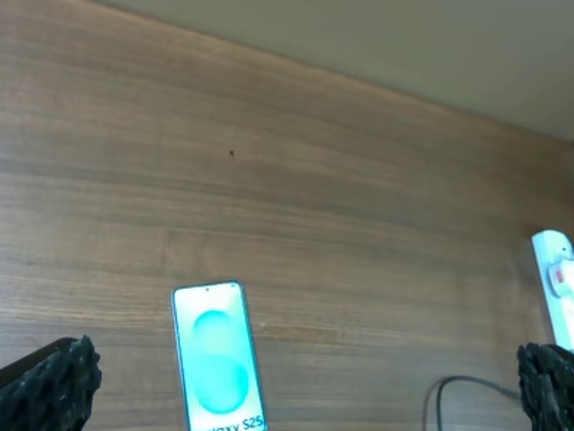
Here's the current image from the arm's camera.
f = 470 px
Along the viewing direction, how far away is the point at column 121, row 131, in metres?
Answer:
about 0.517 m
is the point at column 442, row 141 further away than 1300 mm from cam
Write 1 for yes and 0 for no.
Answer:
0
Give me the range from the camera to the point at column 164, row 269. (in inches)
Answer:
about 18.6 in
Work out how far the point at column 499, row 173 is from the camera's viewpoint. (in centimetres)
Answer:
about 72.3 cm
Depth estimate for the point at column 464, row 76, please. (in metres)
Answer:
about 0.685 m
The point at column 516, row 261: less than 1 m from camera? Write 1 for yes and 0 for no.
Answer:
1
